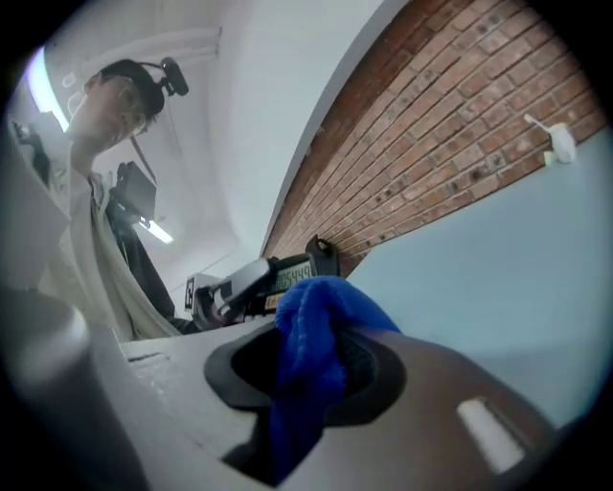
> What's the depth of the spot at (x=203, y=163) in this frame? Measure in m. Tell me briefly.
The camera sees the spot at (x=203, y=163) at a depth of 1.907 m.
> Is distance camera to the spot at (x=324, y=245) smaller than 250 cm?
yes
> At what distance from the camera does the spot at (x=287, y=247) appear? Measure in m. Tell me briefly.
Measured from the camera, the spot at (x=287, y=247) is 1.802 m away.
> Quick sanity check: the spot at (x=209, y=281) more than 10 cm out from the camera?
yes
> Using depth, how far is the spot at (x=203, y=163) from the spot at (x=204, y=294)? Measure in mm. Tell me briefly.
Taking depth into account, the spot at (x=203, y=163) and the spot at (x=204, y=294) are 2701 mm apart.
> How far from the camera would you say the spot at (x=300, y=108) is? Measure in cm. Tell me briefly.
In this image, the depth of the spot at (x=300, y=108) is roughly 51.9 cm.
